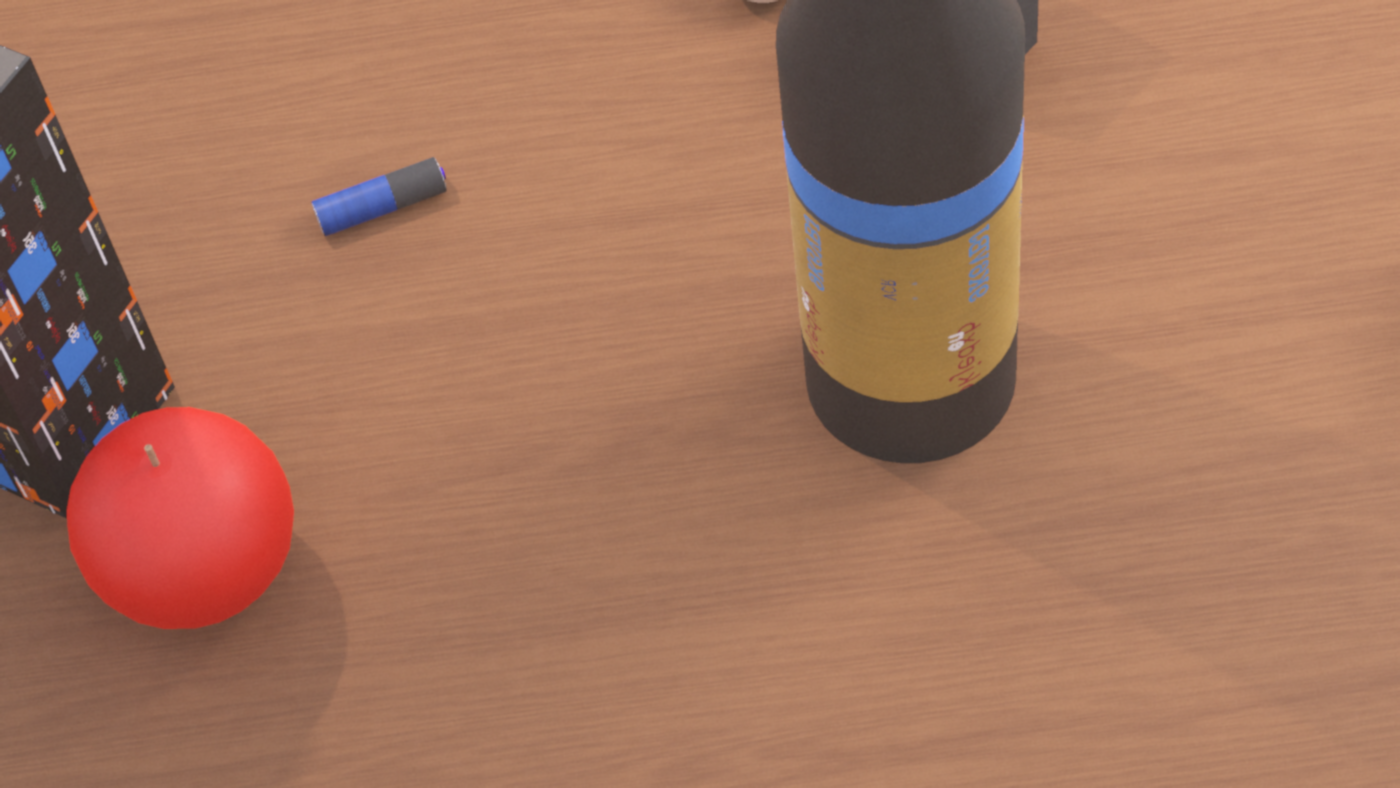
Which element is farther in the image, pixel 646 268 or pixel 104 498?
pixel 646 268

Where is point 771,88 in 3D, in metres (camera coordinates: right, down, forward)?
(0.028, -0.119, 1.065)

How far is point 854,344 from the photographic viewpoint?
0.912m

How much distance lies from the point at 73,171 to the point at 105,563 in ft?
0.427

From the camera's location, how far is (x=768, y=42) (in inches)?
42.46

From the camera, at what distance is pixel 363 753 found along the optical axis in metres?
0.920

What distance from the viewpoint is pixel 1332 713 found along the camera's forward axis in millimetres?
899

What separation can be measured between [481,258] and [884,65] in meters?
0.273

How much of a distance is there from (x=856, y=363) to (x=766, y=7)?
222mm

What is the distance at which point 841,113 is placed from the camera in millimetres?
813

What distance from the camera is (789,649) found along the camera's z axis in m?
0.929

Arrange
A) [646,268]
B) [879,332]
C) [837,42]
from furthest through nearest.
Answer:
[646,268] → [879,332] → [837,42]

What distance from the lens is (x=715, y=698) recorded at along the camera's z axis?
921 mm

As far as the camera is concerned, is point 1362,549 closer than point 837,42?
No

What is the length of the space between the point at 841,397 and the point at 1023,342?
3.28 inches

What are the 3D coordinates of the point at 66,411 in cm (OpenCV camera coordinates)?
(-22.0, 0.6, 94.8)

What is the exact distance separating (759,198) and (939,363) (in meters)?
0.149

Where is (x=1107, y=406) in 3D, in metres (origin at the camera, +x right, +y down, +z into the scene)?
(0.145, 0.004, 0.972)

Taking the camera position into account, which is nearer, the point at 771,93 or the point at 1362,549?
the point at 1362,549

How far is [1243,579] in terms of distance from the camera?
929mm

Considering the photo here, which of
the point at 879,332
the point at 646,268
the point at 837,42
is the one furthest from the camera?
the point at 646,268

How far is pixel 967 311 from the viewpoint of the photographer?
2.941 feet
